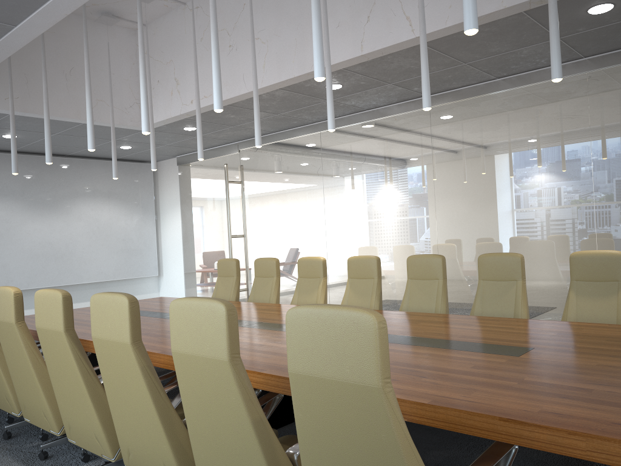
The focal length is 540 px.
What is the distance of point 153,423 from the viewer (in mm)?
2931

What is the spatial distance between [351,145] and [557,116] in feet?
9.99

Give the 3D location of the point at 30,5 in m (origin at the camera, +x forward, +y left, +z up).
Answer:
(4.04, 2.11, 1.71)

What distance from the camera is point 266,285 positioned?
711 cm

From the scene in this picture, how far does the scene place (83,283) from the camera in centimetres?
1081

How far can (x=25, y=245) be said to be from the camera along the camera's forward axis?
9837 mm

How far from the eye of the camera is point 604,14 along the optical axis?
4.84 m

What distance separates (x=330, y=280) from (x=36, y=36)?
5.50 meters

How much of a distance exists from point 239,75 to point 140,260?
6.08 metres

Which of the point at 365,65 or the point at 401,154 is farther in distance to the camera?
the point at 401,154

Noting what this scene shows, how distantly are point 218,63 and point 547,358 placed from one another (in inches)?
118

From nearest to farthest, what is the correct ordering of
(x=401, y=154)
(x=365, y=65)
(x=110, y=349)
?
(x=110, y=349), (x=365, y=65), (x=401, y=154)

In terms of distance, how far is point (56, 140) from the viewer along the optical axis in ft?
29.7

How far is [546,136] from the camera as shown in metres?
6.42

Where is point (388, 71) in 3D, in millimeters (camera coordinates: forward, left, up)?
(6181, -896, 1858)

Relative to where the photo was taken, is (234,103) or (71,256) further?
(71,256)

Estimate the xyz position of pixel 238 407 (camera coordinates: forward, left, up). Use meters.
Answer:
(2.35, 0.31, -0.76)

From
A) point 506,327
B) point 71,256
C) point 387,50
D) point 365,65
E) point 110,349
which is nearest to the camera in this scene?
point 110,349

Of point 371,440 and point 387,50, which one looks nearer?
point 371,440

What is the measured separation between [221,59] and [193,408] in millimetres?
5426

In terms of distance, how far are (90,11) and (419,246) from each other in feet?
18.7

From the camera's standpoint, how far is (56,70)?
7411 mm

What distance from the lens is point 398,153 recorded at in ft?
25.6
